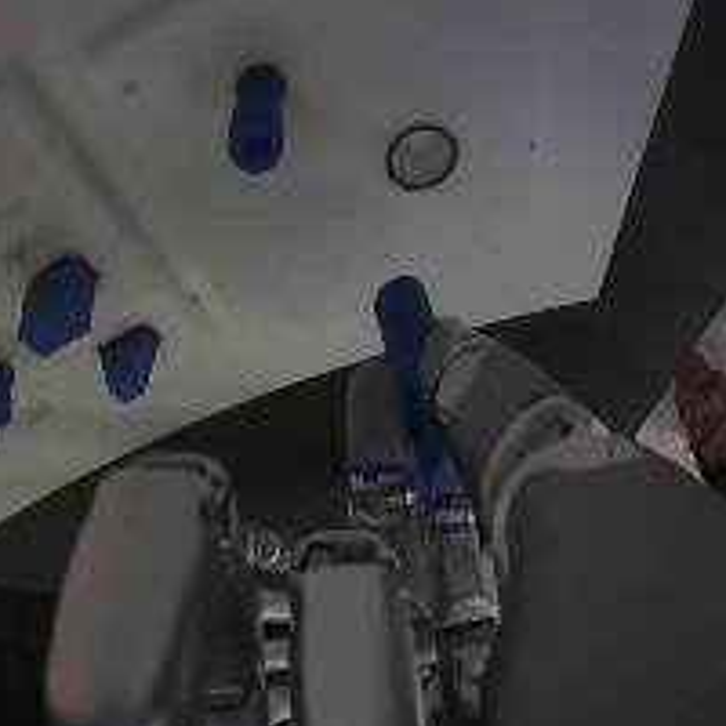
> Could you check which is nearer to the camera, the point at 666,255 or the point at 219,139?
the point at 219,139
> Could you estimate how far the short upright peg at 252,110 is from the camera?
approximately 4.7 inches
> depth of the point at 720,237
approximately 8.0 inches
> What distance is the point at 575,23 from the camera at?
approximately 4.8 inches
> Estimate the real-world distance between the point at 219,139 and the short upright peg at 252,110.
approximately 1.0 inches
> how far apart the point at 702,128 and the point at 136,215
approximately 7.6 inches
